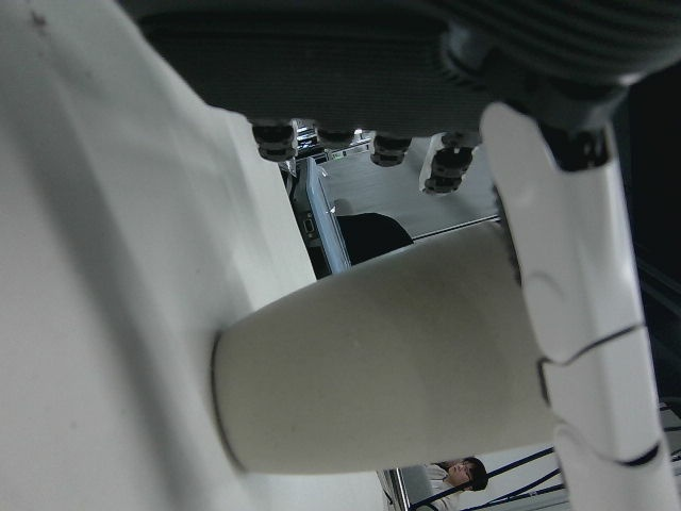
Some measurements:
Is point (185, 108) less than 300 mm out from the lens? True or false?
true
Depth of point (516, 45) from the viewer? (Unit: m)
around 0.06 m
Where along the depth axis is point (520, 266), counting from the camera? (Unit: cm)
around 8 cm
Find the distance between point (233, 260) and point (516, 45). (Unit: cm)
around 19 cm
